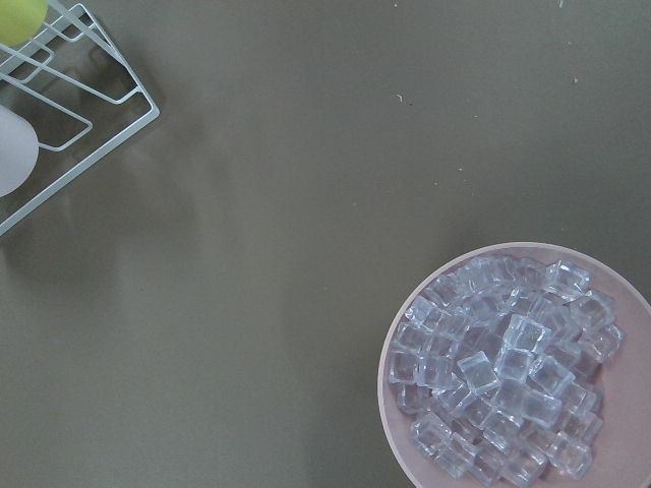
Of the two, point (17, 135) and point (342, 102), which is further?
point (342, 102)

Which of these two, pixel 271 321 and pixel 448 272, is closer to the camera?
pixel 448 272

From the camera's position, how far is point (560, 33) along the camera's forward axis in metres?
0.42

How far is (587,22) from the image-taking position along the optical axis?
419 mm

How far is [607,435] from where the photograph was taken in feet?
1.16

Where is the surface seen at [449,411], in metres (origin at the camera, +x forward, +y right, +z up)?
(0.362, 0.094, -0.126)

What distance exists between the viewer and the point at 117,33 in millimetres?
455

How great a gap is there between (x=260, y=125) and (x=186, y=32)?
0.385 feet

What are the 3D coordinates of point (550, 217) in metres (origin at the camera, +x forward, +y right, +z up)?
(0.414, 0.197, 0.026)

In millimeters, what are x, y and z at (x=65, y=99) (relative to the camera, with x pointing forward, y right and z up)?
(454, -250, 142)

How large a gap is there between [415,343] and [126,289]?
0.27 m

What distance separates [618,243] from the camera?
1.341 ft

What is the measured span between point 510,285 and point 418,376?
96 millimetres

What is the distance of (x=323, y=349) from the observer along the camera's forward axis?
0.42 metres

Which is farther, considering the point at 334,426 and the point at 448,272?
the point at 334,426

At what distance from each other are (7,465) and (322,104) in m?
0.45

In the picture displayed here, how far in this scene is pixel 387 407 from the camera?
332mm

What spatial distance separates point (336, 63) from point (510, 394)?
319mm

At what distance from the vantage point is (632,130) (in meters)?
0.41

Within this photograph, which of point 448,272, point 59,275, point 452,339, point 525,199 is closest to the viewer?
point 448,272

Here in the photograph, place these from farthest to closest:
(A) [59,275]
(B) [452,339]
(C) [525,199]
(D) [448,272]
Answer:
(A) [59,275] > (C) [525,199] > (B) [452,339] > (D) [448,272]

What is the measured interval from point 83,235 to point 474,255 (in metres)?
0.35

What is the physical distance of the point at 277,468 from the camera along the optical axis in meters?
0.42
